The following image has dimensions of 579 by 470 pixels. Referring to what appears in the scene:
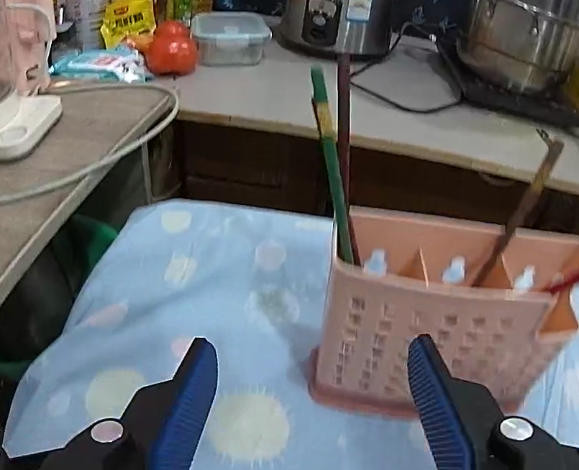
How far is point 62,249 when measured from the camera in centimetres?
62.0

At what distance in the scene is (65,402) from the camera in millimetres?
304

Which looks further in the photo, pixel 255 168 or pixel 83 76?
pixel 255 168

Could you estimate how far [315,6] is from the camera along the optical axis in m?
0.78

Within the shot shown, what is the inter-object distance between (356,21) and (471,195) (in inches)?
15.90

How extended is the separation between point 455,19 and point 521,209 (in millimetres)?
988

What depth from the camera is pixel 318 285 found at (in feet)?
1.37

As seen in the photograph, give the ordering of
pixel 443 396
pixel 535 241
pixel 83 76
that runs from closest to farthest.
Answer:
pixel 443 396 < pixel 535 241 < pixel 83 76

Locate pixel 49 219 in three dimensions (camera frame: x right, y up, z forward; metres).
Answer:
(-0.229, 0.014, 0.378)

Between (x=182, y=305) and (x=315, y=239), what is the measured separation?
14.8 centimetres

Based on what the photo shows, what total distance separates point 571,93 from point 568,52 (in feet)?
0.73

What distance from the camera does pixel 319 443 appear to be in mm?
303

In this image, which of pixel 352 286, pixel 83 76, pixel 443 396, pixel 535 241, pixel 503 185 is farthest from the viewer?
pixel 503 185

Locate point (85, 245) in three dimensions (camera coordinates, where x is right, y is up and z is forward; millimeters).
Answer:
(-344, -18, 694)

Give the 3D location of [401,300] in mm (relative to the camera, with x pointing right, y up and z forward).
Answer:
(64, -37, 245)

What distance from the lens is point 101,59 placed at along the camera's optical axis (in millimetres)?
681

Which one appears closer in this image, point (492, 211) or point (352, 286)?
point (352, 286)

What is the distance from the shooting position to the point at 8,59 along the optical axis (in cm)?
47.9

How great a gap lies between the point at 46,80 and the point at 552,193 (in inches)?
36.48

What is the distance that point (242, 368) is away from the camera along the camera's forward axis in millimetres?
350

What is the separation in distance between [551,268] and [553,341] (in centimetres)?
6.3

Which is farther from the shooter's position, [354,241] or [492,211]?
[492,211]

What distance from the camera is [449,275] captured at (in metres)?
0.31
